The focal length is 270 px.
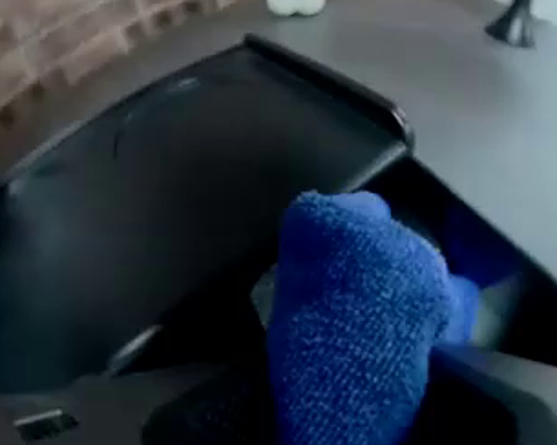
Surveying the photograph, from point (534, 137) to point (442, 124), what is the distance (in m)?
0.105

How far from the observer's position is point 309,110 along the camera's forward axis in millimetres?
129

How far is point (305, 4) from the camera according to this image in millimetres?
374

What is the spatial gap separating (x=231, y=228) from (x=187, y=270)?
2.1 cm

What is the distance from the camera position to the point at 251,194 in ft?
0.358

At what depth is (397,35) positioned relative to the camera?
0.329 meters

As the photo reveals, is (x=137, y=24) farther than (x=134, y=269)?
Yes

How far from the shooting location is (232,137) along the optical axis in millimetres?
128

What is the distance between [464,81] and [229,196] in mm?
316

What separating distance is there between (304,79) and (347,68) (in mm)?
187

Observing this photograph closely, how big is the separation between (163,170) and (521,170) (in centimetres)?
26.7

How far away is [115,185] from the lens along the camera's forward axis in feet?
0.421

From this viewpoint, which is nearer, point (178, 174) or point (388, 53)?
point (178, 174)

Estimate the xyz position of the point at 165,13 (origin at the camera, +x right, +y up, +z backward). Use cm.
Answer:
(-26.7, 43.7, -50.6)

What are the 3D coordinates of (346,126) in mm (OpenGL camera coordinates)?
(30, 44, -119)

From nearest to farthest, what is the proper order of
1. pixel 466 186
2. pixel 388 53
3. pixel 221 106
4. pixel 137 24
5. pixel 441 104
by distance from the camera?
pixel 221 106 → pixel 466 186 → pixel 441 104 → pixel 388 53 → pixel 137 24

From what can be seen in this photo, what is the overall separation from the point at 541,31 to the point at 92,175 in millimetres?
757

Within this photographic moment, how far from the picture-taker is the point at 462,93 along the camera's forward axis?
23.8 cm

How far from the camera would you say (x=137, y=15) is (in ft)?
1.554

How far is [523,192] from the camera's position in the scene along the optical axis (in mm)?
166

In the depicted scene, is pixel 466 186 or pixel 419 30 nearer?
pixel 466 186

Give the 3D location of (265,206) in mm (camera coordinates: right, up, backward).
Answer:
(-5, 6, -105)

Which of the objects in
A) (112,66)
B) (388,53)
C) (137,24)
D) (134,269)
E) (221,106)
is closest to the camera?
(134,269)
